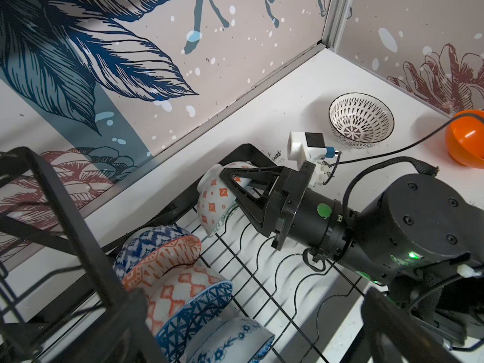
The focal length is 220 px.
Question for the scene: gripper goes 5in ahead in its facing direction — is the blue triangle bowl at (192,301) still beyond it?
No.
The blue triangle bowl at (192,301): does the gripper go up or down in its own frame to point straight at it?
down
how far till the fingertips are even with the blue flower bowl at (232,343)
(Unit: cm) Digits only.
6
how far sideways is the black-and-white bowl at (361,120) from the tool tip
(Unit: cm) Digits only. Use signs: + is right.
23
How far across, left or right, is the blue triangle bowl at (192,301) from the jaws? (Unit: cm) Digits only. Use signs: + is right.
-6
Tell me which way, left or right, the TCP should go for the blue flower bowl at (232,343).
left
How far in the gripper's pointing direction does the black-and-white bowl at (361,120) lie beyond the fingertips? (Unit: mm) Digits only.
380
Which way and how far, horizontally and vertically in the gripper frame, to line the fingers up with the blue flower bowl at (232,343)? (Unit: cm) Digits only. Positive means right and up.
[-2, -14]
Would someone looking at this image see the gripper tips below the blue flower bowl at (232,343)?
No.
